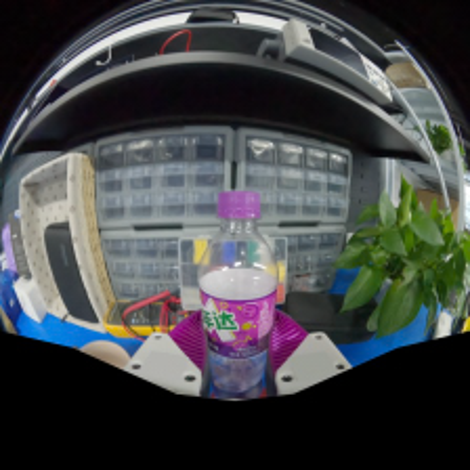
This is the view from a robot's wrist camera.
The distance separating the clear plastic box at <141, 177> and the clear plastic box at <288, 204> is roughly 286 mm.
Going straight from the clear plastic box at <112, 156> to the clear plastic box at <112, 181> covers 49 mm.
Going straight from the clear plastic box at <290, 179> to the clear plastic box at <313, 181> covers 56 mm.
